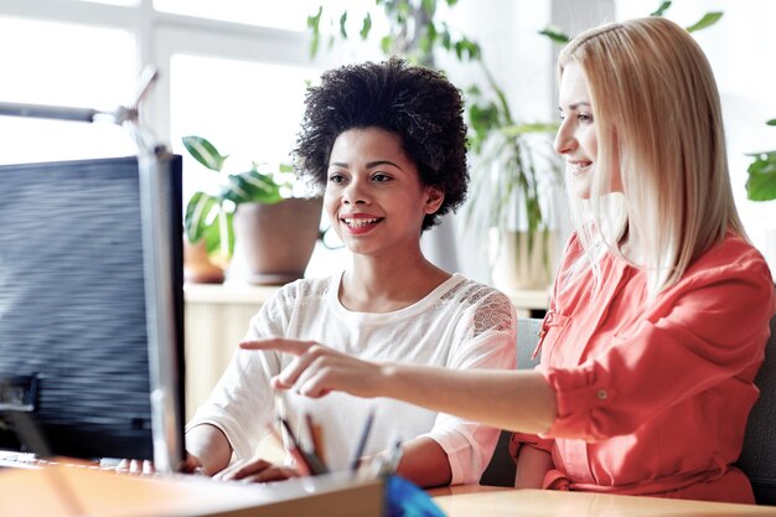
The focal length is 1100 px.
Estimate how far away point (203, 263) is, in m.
3.498
